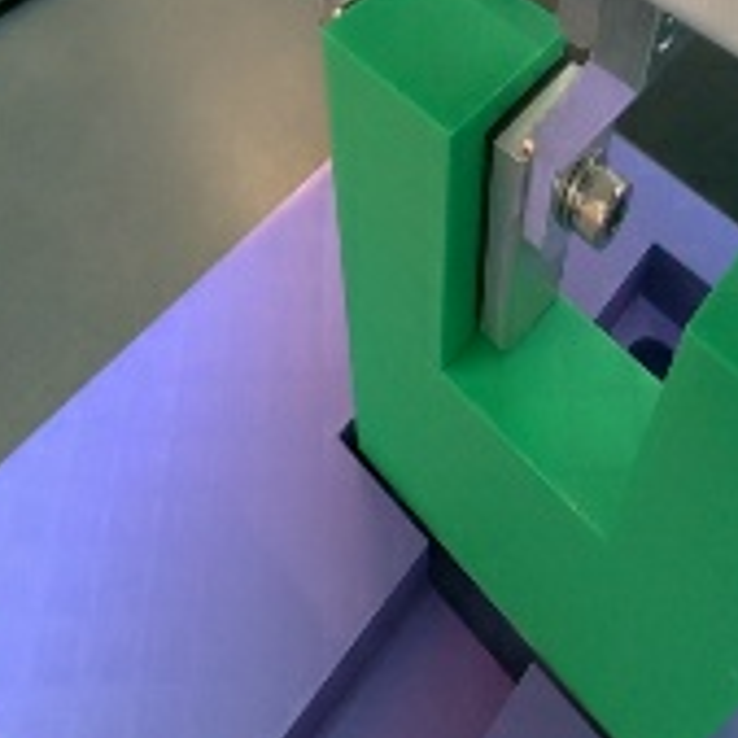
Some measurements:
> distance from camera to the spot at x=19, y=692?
About 16.6 cm
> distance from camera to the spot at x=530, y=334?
About 14.6 cm
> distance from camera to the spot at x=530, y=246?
About 12.7 cm
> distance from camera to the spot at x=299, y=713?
About 16.0 cm
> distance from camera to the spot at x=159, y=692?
About 16.4 cm
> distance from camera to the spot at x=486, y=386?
About 14.1 cm
